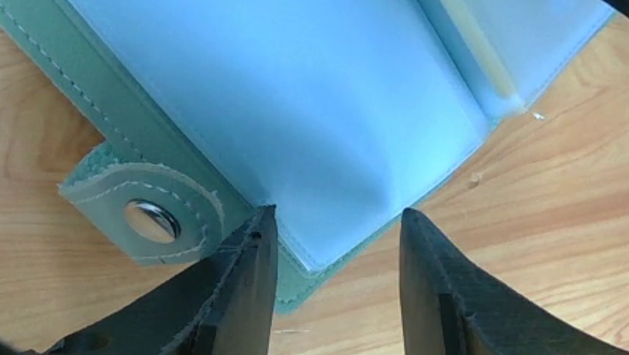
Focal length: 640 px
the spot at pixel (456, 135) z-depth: 6 inches.
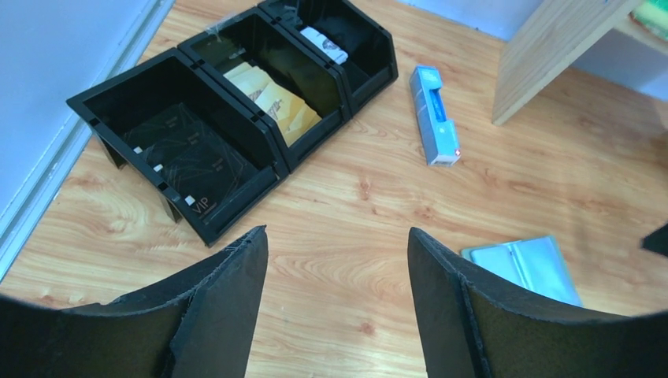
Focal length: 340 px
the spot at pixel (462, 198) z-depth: 19 inches.
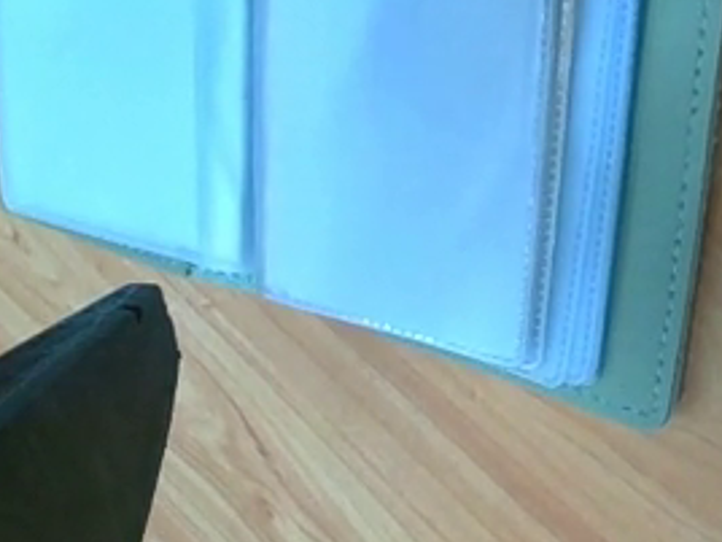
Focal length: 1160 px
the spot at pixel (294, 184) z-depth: 8 inches.
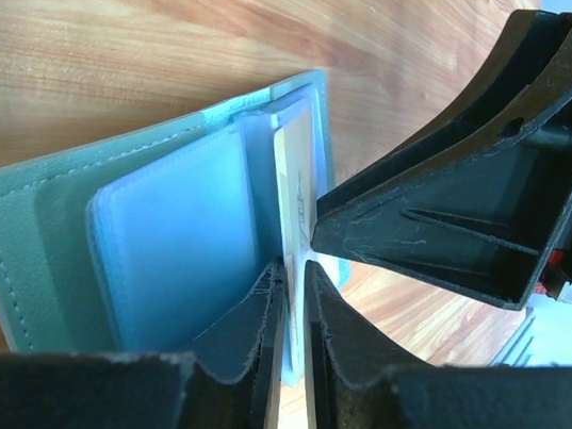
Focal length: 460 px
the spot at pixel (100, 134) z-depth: 5 inches.
